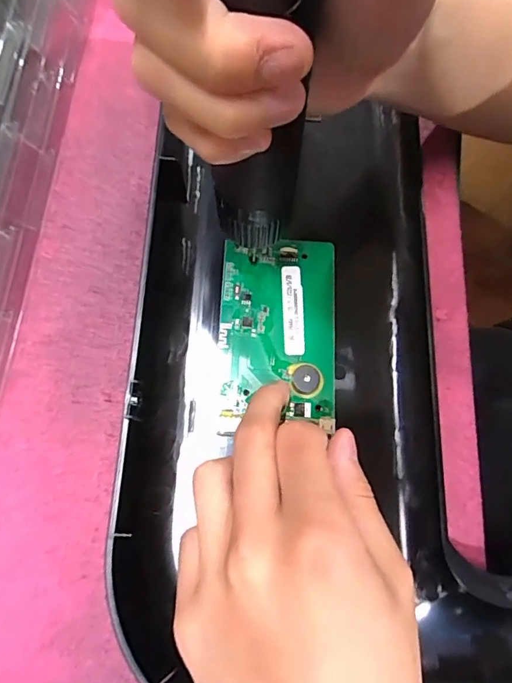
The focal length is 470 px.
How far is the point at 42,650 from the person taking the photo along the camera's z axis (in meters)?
0.212

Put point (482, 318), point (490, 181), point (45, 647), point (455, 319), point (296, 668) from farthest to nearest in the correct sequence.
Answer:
point (482, 318) > point (490, 181) > point (455, 319) > point (45, 647) > point (296, 668)

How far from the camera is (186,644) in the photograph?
16.9 centimetres

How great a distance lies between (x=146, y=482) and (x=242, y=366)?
0.072 meters

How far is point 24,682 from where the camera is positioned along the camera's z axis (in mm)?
209

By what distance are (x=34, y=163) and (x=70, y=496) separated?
0.179 meters

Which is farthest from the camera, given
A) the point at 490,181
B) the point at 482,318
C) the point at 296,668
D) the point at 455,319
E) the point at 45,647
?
the point at 482,318

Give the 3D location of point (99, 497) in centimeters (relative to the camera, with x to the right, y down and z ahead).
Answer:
(-7.4, 7.5, 23.1)

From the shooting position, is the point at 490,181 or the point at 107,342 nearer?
the point at 107,342

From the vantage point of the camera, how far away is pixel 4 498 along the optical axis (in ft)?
0.754

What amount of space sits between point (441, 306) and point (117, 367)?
18.0 centimetres

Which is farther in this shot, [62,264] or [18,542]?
[62,264]

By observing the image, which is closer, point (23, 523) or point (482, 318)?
point (23, 523)

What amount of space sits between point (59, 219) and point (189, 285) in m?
0.086

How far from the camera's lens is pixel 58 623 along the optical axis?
215 mm

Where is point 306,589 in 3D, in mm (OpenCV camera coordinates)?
(16, 77, 146)

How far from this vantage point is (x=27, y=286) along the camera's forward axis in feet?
0.856

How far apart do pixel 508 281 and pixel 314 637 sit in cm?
64.7

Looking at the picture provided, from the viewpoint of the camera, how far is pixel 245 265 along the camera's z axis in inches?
10.08

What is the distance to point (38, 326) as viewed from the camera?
254mm

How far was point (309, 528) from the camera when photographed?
15.1cm

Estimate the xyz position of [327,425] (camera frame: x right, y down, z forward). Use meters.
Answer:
(0.036, 0.041, 0.228)

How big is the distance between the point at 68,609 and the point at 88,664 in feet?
0.080
